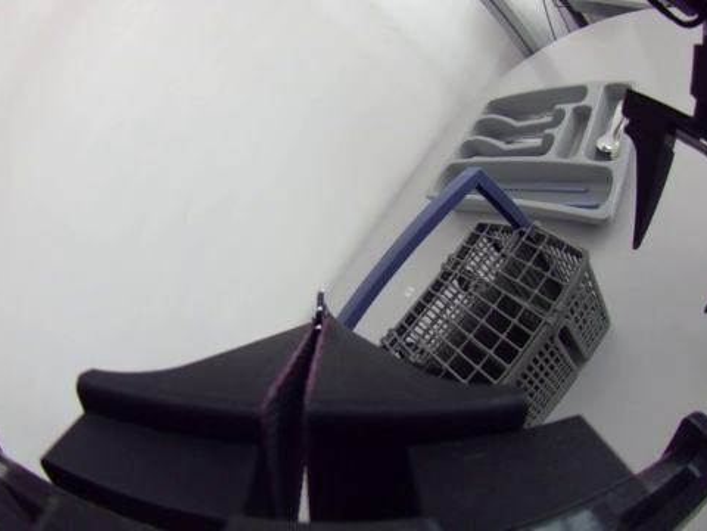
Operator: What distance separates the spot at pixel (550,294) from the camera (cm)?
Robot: That's 23.2 cm.
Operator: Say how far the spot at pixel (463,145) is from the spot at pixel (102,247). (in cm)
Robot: Approximately 79.6 cm.
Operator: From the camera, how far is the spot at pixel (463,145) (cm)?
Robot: Its depth is about 60.2 cm.
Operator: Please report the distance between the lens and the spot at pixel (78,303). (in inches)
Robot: I'd estimate 22.6 in.
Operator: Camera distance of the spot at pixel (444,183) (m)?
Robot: That's 0.600 m.
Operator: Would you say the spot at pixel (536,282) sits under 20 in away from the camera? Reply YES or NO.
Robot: YES
